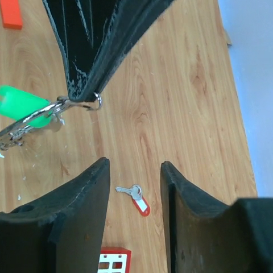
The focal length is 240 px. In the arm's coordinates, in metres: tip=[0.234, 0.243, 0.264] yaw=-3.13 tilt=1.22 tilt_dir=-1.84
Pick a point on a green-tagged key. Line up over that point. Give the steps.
Green-tagged key: pixel (16, 103)
Going straight down, the gripper lands at: (35, 183)
Gap right in the image ≈ -0.060 m
Gap up in the image ≈ 0.047 m
Image right, in the arm's axes = (cos(yaw), sin(yaw)) = (cos(-3.13), sin(-3.13)) = (-1.000, -0.012)
Image up, in the arm's axes = (-sin(yaw), cos(yaw)) = (0.012, -1.000)
Move = gap right × image right + gap up × image up = -0.060 × (-1.000, -0.012) + 0.047 × (0.012, -1.000) = (0.061, -0.046) m
Target = tip + move = (0.234, 0.243) + (0.061, -0.046) = (0.295, 0.197) m
Distance to move = √(0.061² + (-0.046)²) = 0.076 m
Lined up to begin with (within 0.02 m)? 0.076 ≥ 0.02, so no
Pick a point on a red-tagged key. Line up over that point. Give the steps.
Red-tagged key: pixel (136, 196)
Going straight down, the gripper lands at: (35, 183)
Gap right in the image ≈ 0.167 m
Gap up in the image ≈ -0.018 m
Image right, in the arm's axes = (cos(yaw), sin(yaw)) = (cos(-3.13), sin(-3.13)) = (-1.000, -0.012)
Image up, in the arm's axes = (-sin(yaw), cos(yaw)) = (0.012, -1.000)
Move = gap right × image right + gap up × image up = 0.167 × (-1.000, -0.012) + (-0.018) × (0.012, -1.000) = (-0.167, 0.016) m
Target = tip + move = (0.234, 0.243) + (-0.167, 0.016) = (0.067, 0.259) m
Distance to move = √((-0.167)² + 0.016²) = 0.168 m
Lined up to begin with (within 0.02 m)? 0.168 ≥ 0.02, so no
